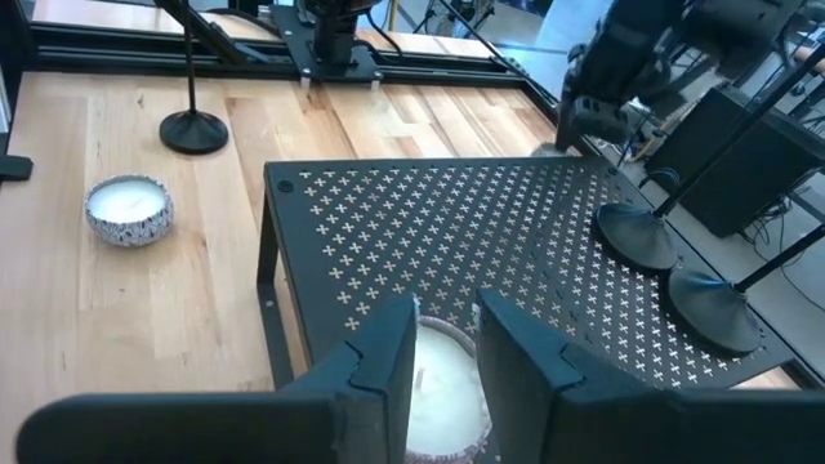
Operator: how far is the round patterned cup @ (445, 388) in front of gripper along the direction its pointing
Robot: 43 mm
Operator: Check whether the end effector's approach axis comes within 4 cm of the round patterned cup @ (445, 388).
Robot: no
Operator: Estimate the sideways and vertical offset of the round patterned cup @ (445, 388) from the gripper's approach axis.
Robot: right 4 mm, down 64 mm
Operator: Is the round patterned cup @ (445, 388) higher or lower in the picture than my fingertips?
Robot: lower
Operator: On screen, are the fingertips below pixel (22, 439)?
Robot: no
